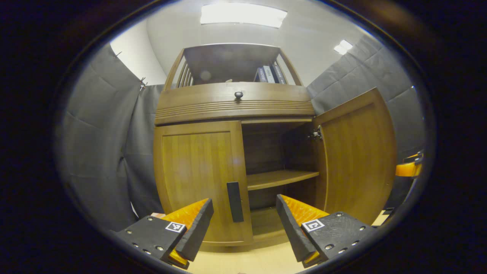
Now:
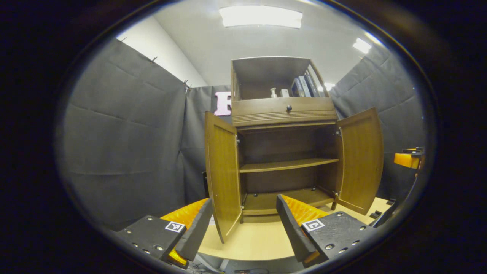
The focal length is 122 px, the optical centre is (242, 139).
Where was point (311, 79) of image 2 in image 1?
[279, 70]
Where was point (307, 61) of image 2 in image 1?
[277, 49]
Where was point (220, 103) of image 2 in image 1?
hidden
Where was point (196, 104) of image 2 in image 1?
[146, 103]
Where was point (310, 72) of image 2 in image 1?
[278, 63]
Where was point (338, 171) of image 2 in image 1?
[319, 190]
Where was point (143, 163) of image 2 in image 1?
[87, 169]
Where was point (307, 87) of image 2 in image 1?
[272, 77]
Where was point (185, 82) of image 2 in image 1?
[142, 79]
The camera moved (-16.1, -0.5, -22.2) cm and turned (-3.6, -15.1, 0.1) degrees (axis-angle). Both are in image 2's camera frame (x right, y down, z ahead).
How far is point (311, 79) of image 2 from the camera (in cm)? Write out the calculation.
Same point in image 1: (279, 70)
Lens distortion: too large to triangulate
Depth ≈ 72.2 cm
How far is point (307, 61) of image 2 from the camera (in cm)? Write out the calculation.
Same point in image 1: (277, 49)
Lens distortion: too large to triangulate
Depth ≈ 67.3 cm
